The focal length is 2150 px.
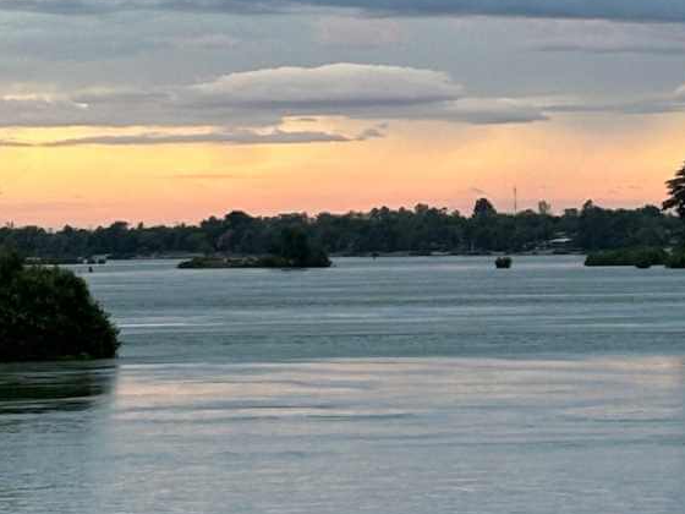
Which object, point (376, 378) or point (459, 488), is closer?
point (459, 488)

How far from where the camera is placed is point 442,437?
50846mm

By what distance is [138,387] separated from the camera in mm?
70441

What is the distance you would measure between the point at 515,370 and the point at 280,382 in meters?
9.67

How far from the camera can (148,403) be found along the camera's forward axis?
63.3 meters

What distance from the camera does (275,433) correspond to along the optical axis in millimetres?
52711

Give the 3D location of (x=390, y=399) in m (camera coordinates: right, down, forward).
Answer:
(1.43, 4.21, 63.48)

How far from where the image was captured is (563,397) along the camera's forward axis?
207 feet

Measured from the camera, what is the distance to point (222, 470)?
146 feet

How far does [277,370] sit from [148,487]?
37298 mm

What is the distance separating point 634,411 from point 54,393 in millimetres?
19857

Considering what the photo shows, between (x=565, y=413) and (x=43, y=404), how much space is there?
52.3 feet

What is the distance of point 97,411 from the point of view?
60.4 meters

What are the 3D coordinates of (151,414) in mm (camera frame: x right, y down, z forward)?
(-5234, 4311, 59190)

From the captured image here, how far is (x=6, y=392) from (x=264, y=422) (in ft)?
49.5

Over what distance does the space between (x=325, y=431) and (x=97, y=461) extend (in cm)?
774

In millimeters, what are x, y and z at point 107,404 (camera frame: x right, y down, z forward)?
(-6852, 4304, 63091)

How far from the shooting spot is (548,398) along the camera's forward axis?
62.7 meters

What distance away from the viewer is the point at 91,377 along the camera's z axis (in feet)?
248
